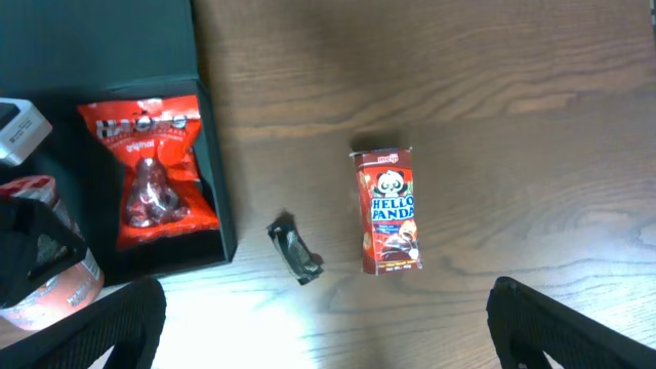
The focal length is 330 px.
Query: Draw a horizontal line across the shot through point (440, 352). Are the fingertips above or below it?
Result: Above.
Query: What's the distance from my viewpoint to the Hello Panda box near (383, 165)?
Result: 37.8 centimeters.
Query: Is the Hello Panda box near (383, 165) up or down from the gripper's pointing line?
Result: Down.
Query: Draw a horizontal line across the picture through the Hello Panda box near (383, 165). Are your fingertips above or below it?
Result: Below.
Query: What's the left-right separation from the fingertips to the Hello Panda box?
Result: Right: 6.5 centimeters.
